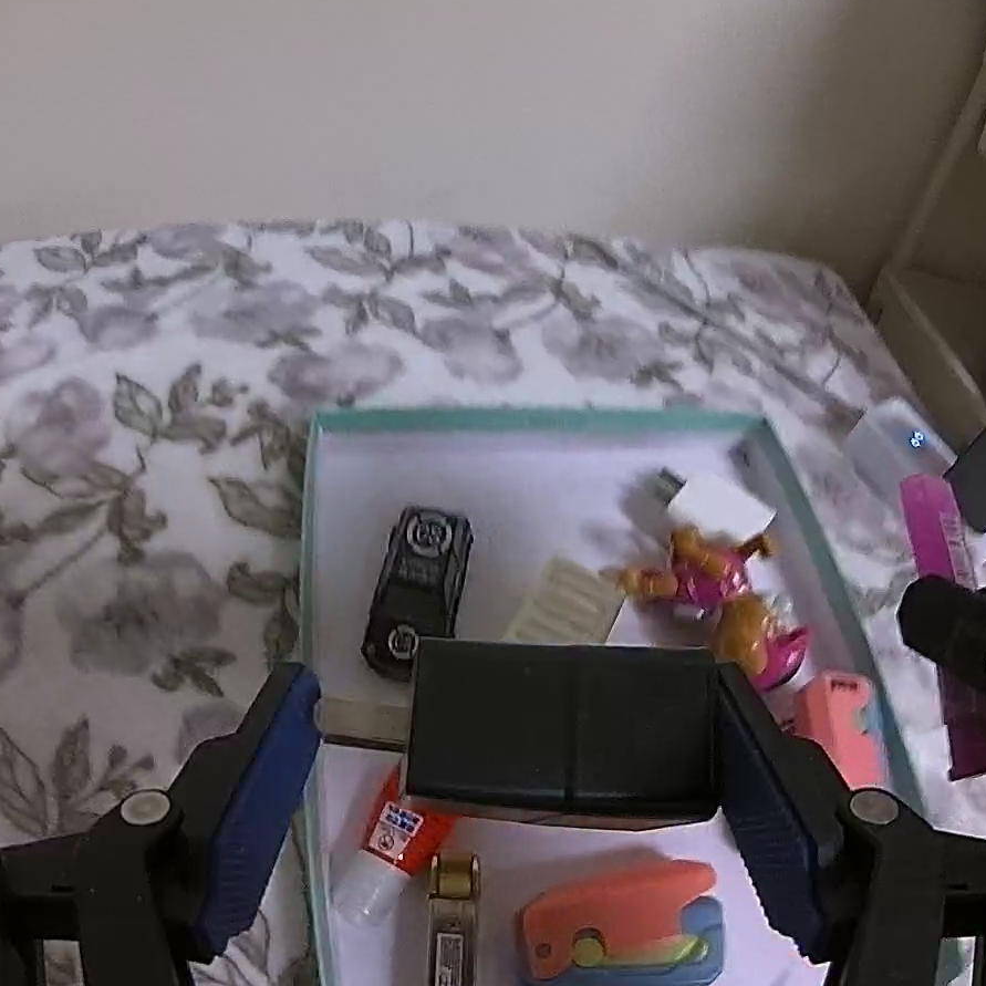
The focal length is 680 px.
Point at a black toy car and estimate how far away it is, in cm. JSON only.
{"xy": [422, 579], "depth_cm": 25.1}
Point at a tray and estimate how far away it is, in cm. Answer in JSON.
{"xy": [545, 484], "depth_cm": 32.5}
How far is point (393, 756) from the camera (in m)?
0.23
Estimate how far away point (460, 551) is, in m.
0.27
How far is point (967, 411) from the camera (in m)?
0.45
